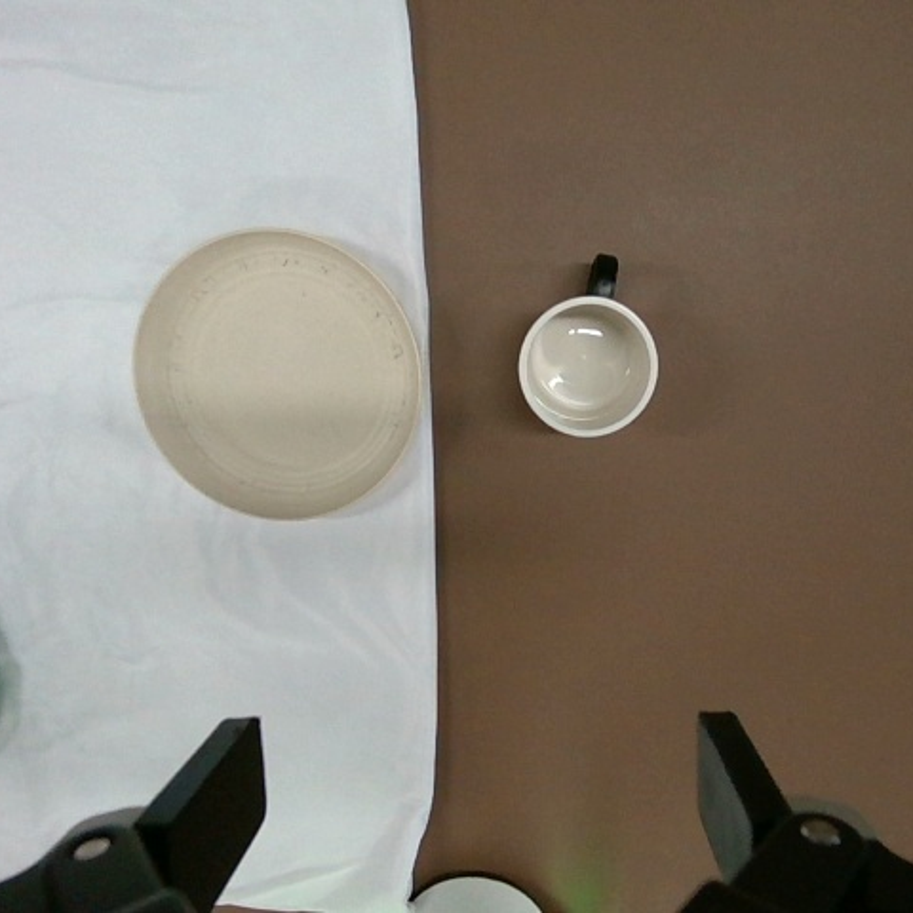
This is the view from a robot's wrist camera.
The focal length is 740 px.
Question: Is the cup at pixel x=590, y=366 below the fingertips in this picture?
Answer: no

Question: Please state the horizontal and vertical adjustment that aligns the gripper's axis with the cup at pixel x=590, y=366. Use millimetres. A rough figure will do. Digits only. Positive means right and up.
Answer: (63, 84)

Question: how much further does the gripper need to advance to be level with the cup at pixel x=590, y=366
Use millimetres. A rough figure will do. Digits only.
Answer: 429

